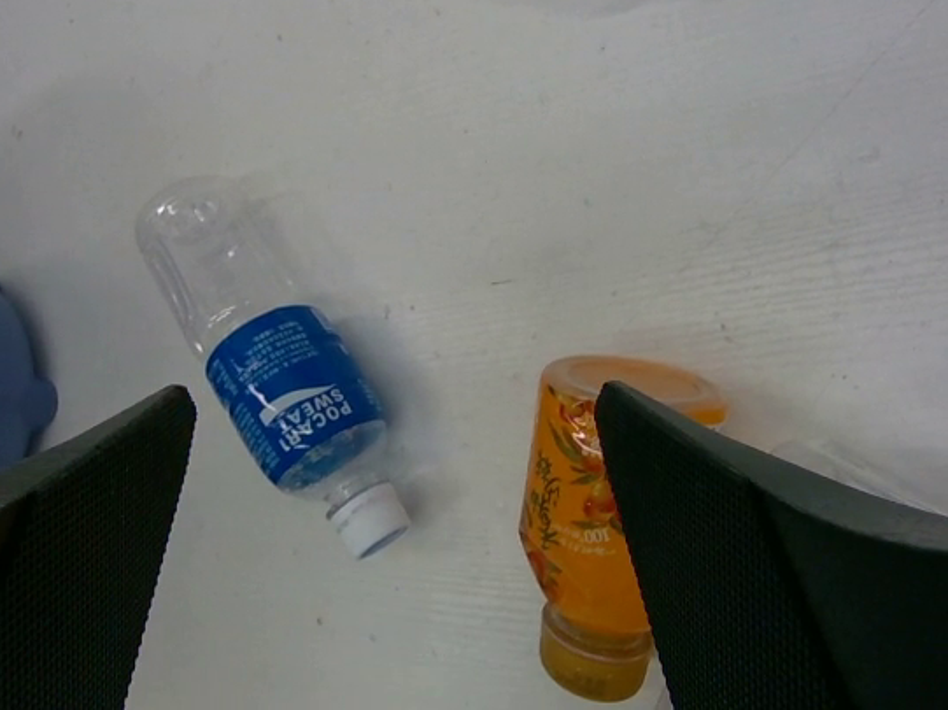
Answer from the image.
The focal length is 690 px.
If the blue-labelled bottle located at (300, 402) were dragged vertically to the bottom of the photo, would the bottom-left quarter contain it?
yes
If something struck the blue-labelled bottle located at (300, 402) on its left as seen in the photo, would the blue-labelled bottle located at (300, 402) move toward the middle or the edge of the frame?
the middle
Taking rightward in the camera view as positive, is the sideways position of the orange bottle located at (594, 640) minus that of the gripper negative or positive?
positive
